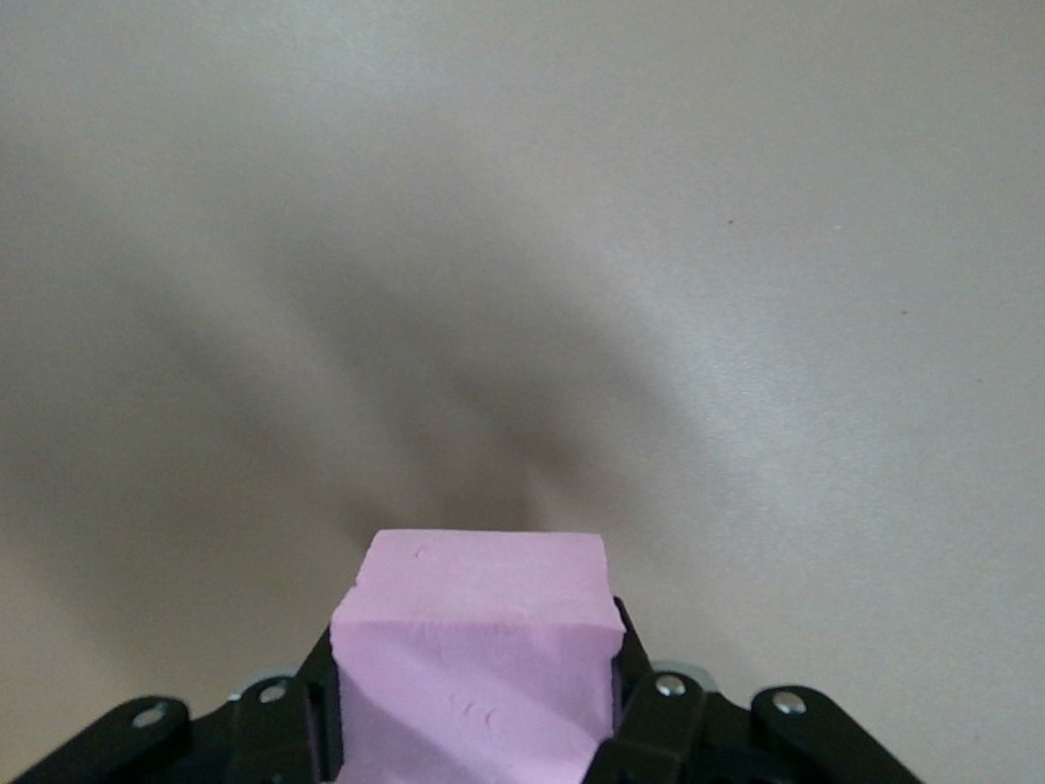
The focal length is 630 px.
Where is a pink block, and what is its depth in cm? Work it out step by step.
Position in the image: (477, 637)
Opposite edges: (335, 657), (611, 657)
Size in pixels = 611 - 335 = 276 px
Real size ~ 5.6 cm
Distance from the camera = focal length * real size / size in pixels = 630 * 5.6 / 276 = 12.8 cm
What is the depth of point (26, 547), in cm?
29.5
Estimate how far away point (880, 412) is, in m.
0.240
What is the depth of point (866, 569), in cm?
24.4
